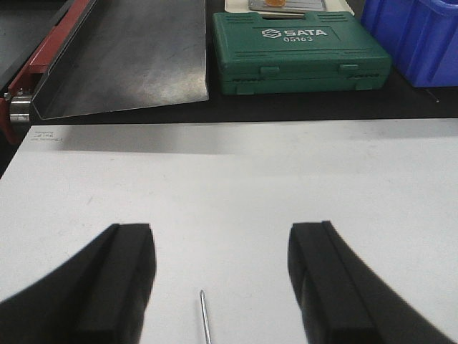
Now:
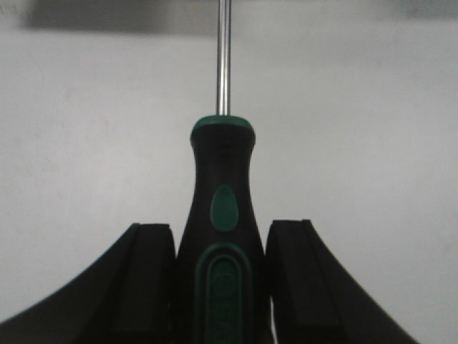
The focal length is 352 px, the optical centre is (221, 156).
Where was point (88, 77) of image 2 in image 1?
[108, 189]
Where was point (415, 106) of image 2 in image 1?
[391, 211]
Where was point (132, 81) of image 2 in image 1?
[145, 192]
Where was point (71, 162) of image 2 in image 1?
hidden
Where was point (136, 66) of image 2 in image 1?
[150, 179]
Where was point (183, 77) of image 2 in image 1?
[190, 187]
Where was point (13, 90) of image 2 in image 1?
[43, 201]
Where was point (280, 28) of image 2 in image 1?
[271, 147]
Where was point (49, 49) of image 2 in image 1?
[76, 166]
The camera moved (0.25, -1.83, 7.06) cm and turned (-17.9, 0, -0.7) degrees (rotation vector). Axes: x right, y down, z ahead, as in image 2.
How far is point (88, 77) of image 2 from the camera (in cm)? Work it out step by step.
Match in image 1: (108, 189)
Lens distortion: small
With the camera's turn undone = (108, 189) rotated by (17.9, 0, 0.7) degrees = (106, 76)
Disparity in x = 106 - 88 = 18 px
Pixels from centre = 106 - 221 = -115 px
Depth = (focal length * move right - pixels from centre * move ahead) / disparity = (352 * 0.25 - (-115) * 7.06) / 18 = (88 - (-811.9)) / 18 = 899.9 / 18 = 50.0 cm
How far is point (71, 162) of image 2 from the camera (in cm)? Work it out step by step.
Match in image 1: hidden, so can't triangulate
Depth by eye ~ 42.5 cm
